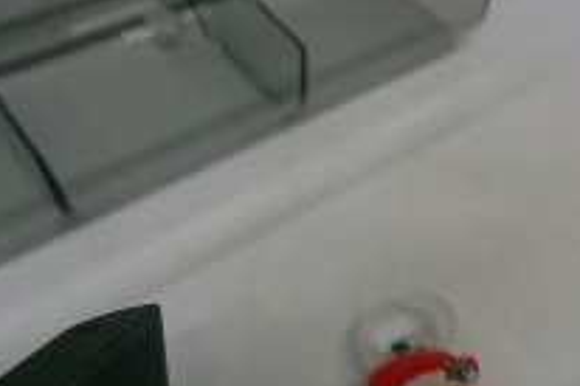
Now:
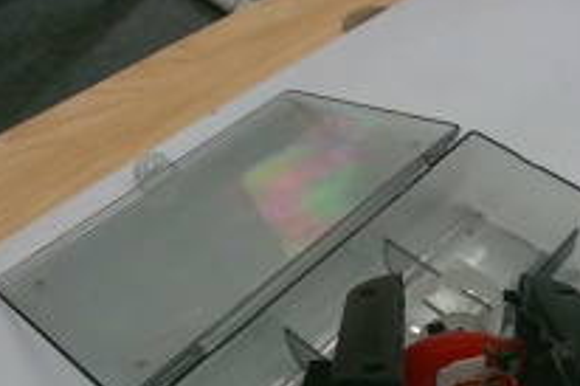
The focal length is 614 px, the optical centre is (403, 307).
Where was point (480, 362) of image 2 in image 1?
moved
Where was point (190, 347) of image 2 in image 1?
out of view
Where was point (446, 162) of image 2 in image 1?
out of view
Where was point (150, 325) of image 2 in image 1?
out of view
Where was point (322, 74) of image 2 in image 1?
out of view
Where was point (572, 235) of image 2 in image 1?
out of view
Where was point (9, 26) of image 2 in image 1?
out of view
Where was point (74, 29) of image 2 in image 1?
out of view
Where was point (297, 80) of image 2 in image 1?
out of view
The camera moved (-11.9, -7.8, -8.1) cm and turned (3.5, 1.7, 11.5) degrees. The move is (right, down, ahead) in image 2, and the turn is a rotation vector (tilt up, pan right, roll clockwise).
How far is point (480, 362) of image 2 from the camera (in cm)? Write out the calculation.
Same point in image 1: it moved, so can't triangulate
Depth by eye ≈ 8.5 cm
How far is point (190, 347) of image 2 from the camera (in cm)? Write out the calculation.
Same point in image 1: out of view, so can't triangulate
Depth by eye ≈ 20.4 cm
